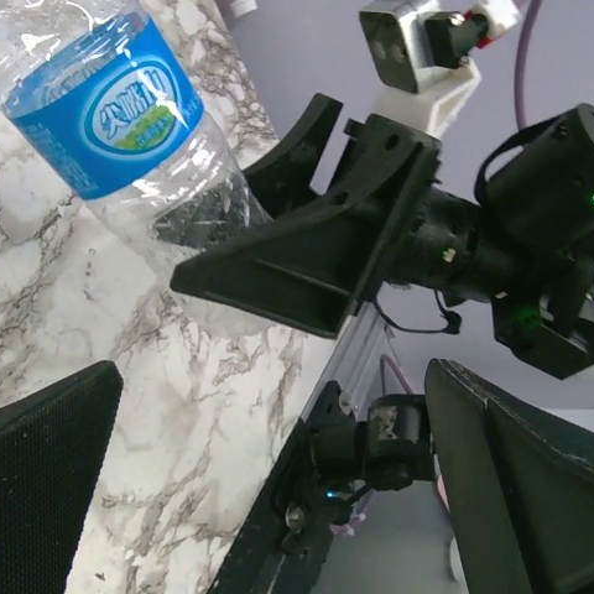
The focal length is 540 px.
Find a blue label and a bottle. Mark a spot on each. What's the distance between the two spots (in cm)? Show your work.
Blue label: at (104, 108), depth ≈ 18.1 cm
Bottle: at (71, 62), depth ≈ 17.4 cm
Offset across the image ≈ 1.5 cm
Depth offset = 18.1 − 17.4 = 0.7 cm
Distance = √(offset across the image² + depth offset²) = √(1.5² + 0.7²) = 1.7 cm
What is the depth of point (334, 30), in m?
0.66
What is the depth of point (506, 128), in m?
0.65
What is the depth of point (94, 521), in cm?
36.3
